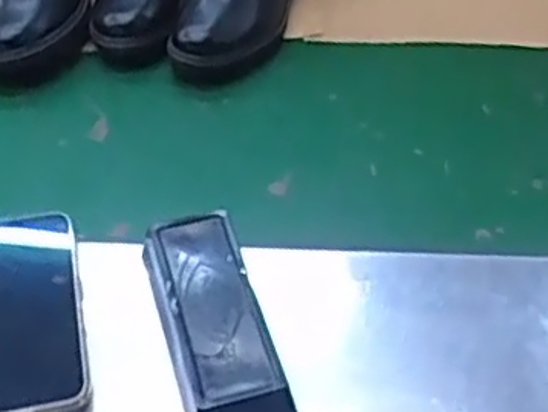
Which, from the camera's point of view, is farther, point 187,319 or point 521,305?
point 521,305

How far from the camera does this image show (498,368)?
0.60 metres

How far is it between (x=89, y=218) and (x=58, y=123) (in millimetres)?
126

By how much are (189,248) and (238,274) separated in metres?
0.04

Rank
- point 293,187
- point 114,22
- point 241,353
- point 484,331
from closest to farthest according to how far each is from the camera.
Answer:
point 241,353
point 484,331
point 293,187
point 114,22

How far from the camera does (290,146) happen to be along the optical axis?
763 mm

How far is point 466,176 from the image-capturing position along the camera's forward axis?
0.76m

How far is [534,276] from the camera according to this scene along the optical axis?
65.0 centimetres

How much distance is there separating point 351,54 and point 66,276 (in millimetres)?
378

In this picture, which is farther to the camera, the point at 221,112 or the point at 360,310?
the point at 221,112

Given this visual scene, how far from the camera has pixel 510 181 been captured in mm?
754

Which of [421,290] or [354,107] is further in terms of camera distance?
[354,107]

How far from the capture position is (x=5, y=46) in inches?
32.69

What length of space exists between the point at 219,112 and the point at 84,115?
12.0cm

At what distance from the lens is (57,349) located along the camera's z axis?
593mm

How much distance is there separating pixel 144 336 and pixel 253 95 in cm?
27.8

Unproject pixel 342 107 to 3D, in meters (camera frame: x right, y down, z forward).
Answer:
(0.061, -0.088, 0.815)

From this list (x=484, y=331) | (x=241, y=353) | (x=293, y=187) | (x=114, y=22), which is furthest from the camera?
(x=114, y=22)

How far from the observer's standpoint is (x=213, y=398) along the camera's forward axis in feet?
1.78

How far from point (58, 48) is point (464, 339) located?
0.48m

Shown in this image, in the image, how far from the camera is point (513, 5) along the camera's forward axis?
3.696 ft

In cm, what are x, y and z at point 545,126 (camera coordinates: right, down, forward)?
(24.1, -7.0, 80.0)

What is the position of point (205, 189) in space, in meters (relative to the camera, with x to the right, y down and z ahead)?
(-0.056, -0.014, 0.752)
